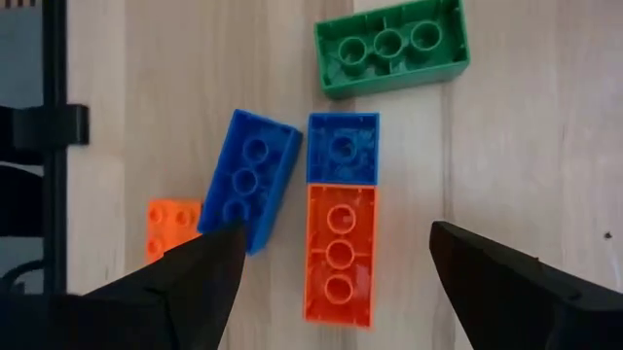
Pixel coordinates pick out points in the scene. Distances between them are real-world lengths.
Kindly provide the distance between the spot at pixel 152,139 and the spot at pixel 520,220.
Estimated: 20.3 cm.
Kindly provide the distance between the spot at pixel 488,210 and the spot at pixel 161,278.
Estimated: 14.3 cm.
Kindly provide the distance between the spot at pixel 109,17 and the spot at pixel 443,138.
Estimated: 21.5 cm.
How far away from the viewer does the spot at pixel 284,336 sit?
Close to 16.9 cm.
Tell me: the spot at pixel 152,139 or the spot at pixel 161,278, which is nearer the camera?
It's the spot at pixel 161,278.
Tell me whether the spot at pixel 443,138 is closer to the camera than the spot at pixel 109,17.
yes
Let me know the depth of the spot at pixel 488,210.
14.8 cm from the camera.
